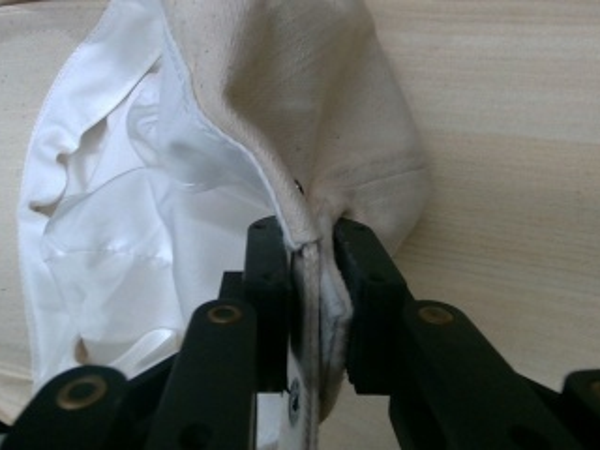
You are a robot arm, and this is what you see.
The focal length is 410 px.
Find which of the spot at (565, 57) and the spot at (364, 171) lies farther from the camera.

I think the spot at (565, 57).

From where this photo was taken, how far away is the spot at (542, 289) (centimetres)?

14.1 centimetres or so.

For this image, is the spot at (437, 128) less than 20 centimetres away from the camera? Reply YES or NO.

YES.

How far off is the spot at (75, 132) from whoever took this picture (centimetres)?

It's roughly 20.3 centimetres from the lens.

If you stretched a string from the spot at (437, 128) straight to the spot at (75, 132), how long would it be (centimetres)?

My estimate is 17.4 centimetres.

